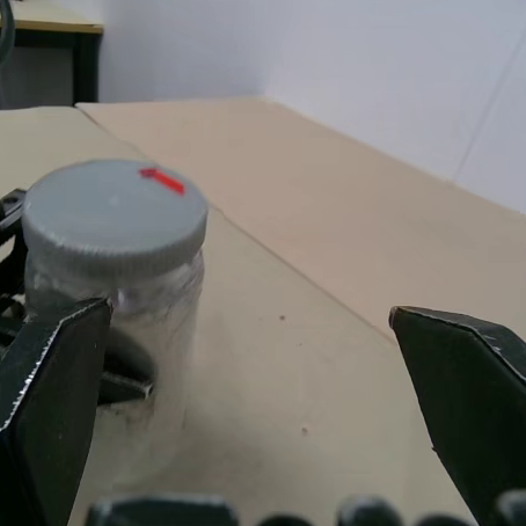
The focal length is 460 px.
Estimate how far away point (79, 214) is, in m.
0.126
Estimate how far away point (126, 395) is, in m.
0.129
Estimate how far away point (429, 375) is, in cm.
8.7
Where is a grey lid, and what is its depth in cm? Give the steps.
Position in the image: (109, 218)
Edges: (23, 222), (206, 216)
Size in pixels = √((206 − 23)² + (222 − 216)²) = 183 px
True size ≈ 5.5 cm
Distance = focal length × true size / size in pixels = 460 × 5.5 / 183 = 13.8 cm
